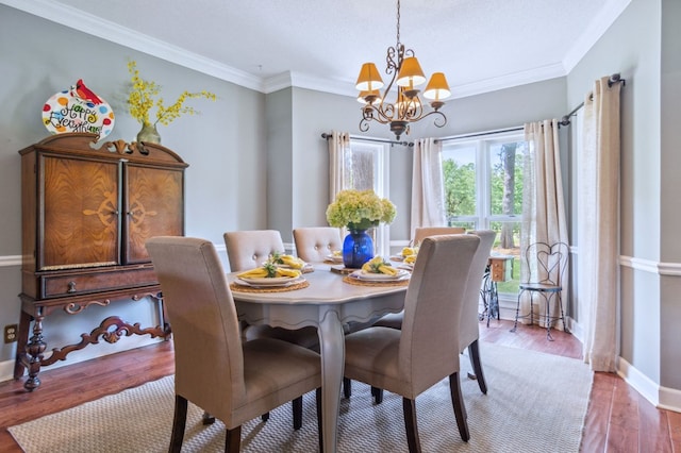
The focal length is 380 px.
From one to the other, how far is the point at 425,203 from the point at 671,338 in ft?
8.92

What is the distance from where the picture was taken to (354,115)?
462 cm

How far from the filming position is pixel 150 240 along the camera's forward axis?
1.58 m

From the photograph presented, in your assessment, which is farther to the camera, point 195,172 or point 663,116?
point 195,172

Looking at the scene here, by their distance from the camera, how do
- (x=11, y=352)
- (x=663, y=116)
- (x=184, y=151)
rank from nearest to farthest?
(x=663, y=116), (x=11, y=352), (x=184, y=151)

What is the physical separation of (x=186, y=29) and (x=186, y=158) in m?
1.12

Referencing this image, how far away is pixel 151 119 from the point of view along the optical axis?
3391mm

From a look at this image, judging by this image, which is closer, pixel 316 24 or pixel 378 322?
pixel 378 322

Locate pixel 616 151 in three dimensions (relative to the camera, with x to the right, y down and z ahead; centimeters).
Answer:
(193, -52, 268)

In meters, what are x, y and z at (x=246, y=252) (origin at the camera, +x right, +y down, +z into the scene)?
(-0.65, 0.18, 2.65)

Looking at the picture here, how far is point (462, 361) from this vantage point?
9.80ft

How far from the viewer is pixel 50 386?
2.53 metres

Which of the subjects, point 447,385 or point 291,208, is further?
point 291,208

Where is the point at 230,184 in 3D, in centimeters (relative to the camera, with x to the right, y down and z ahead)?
(-116, -44, 405)

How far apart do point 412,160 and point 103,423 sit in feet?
13.4

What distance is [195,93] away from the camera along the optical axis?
3.77 m

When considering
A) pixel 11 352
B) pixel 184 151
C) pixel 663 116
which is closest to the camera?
pixel 663 116

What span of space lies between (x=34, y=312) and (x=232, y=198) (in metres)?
1.99

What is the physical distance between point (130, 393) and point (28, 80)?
2280 mm

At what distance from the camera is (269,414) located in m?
2.16

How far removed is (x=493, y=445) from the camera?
1849 mm

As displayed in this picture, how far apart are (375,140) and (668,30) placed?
2846 millimetres

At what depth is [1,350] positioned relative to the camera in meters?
2.62
